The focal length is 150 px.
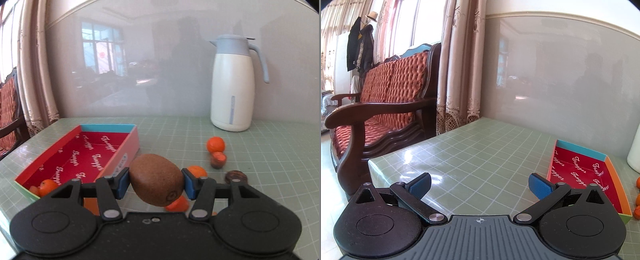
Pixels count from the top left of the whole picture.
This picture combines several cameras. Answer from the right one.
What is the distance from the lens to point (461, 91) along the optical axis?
0.662 meters

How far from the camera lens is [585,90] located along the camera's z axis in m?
0.457

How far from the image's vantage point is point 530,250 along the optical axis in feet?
0.132

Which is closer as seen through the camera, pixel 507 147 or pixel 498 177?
pixel 498 177

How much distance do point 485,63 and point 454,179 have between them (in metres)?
0.596

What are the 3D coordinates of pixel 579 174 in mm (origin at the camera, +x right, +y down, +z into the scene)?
(249, 90, 308)

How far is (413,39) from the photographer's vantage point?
106.5 centimetres

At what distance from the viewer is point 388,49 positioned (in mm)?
1321

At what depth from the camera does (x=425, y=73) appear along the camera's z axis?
0.709m

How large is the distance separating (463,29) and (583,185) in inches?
28.18

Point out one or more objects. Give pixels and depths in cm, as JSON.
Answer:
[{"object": "wooden settee", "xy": [381, 112], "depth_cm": 49.9}]

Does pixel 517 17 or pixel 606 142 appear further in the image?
pixel 517 17

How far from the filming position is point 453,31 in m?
0.528

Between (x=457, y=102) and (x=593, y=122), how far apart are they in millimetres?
599

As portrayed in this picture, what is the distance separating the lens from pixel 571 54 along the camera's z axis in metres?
0.444

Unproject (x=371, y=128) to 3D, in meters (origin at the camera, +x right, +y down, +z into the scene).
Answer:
(-0.756, -0.068, 0.834)

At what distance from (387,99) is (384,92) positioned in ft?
0.342

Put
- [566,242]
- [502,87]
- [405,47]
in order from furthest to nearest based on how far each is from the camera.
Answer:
1. [405,47]
2. [502,87]
3. [566,242]
